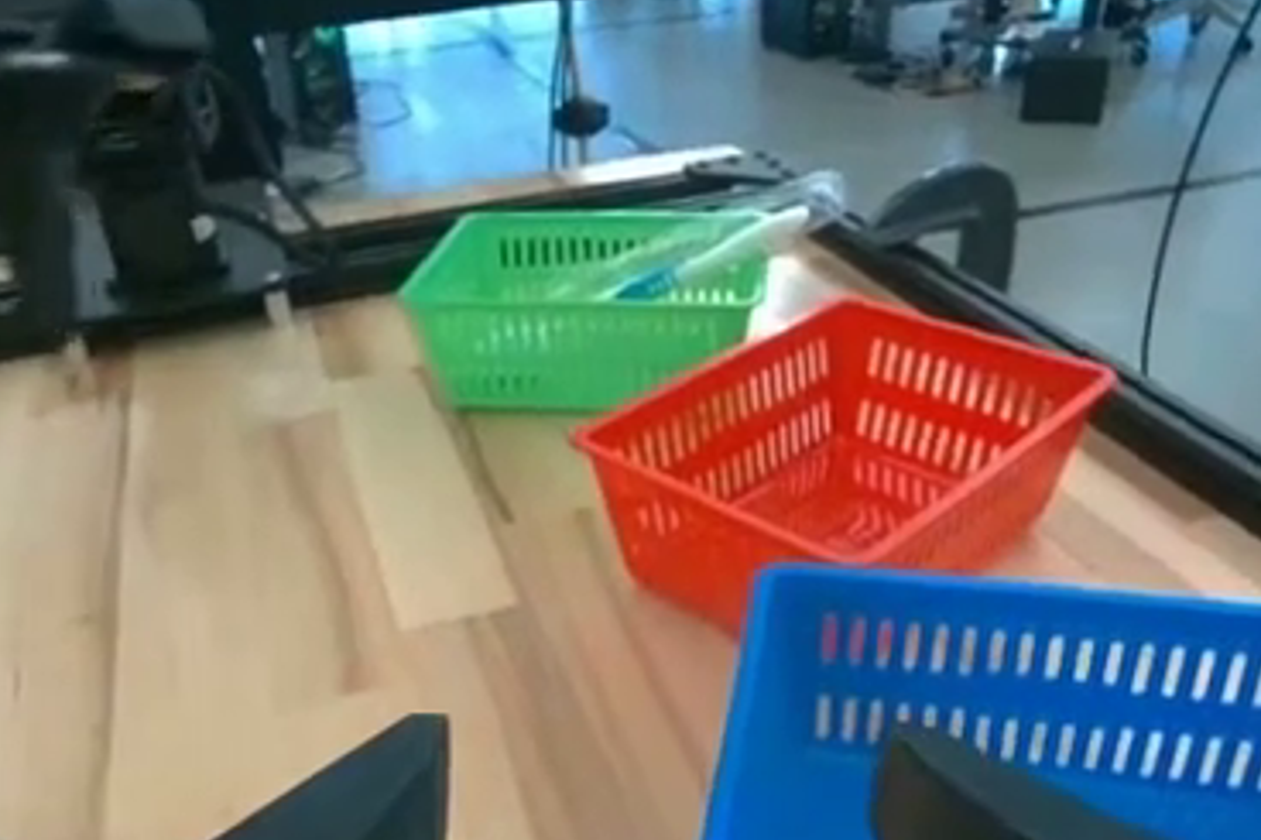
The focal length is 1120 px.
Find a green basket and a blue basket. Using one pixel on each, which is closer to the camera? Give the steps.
Green basket: pixel (525, 351), depth: about 47.5 cm
Blue basket: pixel (1255, 728), depth: about 26.9 cm
Compare the depths: 26.9 < 47.5
Closer: blue basket
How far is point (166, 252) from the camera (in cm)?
58.8
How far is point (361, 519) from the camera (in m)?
0.431
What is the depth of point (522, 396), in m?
0.489
